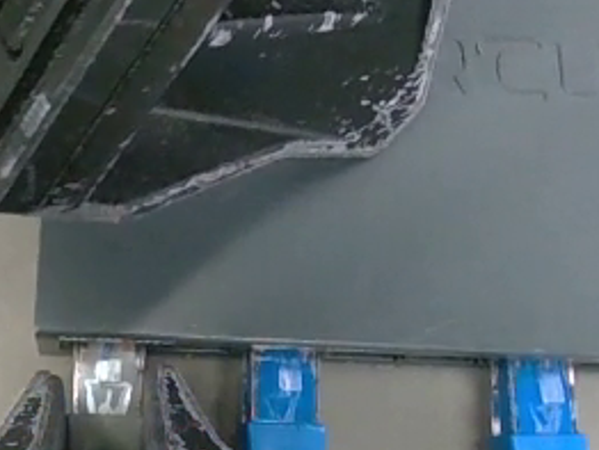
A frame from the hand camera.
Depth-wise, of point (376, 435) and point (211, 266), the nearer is point (211, 266).
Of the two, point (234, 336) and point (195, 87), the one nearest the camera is point (195, 87).
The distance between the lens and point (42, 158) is 7.9 cm.
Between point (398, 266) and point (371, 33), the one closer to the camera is point (371, 33).
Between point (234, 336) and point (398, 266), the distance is 3.0 cm.
